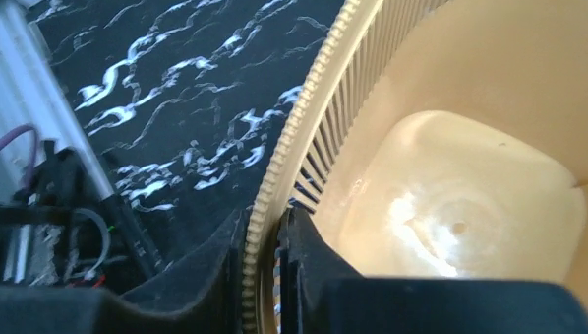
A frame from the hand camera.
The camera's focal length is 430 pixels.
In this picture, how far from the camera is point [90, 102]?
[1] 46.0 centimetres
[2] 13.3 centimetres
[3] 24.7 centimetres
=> [1] 46.0 centimetres
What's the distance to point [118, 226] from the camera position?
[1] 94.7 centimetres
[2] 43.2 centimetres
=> [2] 43.2 centimetres
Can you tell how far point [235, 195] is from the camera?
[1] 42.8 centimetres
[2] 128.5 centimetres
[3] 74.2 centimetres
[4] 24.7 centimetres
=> [1] 42.8 centimetres
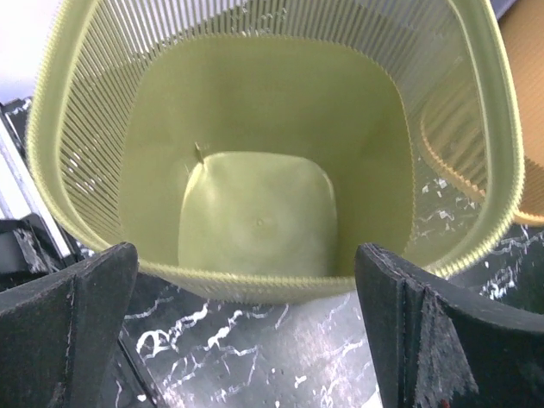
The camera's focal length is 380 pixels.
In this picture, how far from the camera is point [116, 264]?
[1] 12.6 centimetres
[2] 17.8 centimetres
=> [1] 12.6 centimetres
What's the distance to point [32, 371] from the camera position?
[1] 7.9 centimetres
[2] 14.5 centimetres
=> [1] 7.9 centimetres
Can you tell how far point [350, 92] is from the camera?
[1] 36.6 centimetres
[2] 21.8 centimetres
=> [1] 36.6 centimetres
